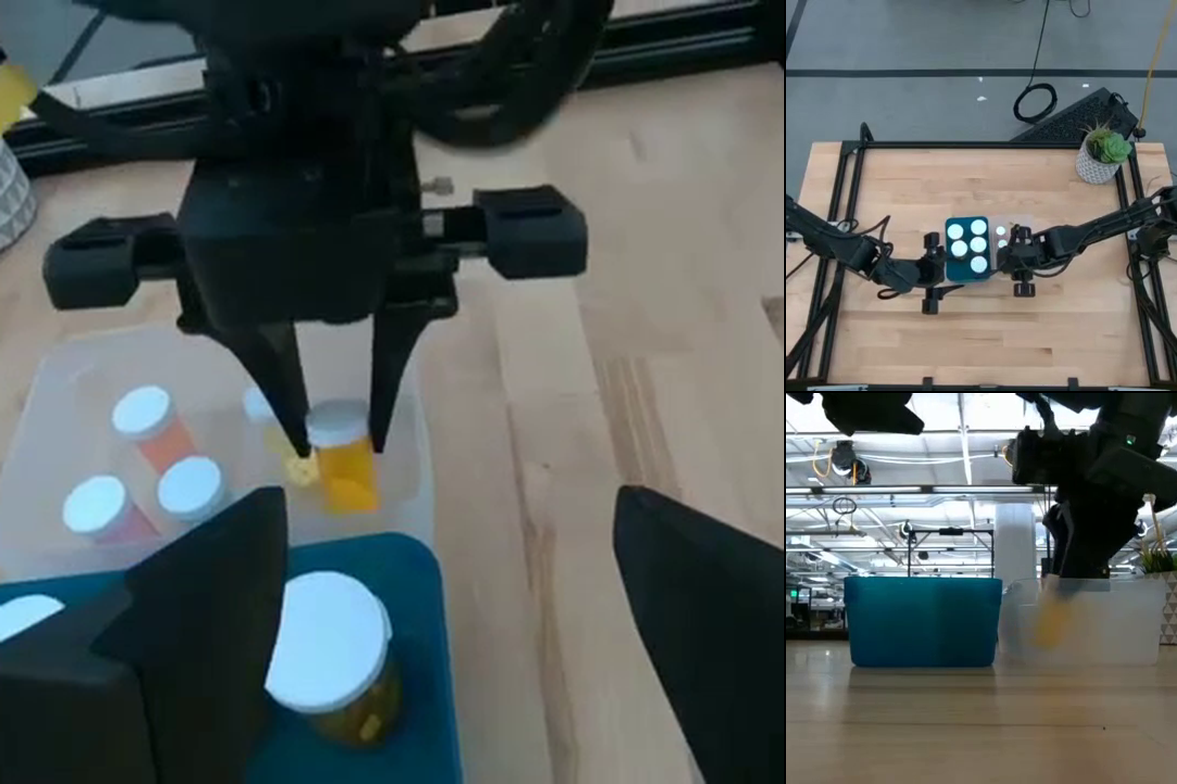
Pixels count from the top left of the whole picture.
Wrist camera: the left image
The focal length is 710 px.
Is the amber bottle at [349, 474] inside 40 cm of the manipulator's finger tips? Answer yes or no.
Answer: Yes
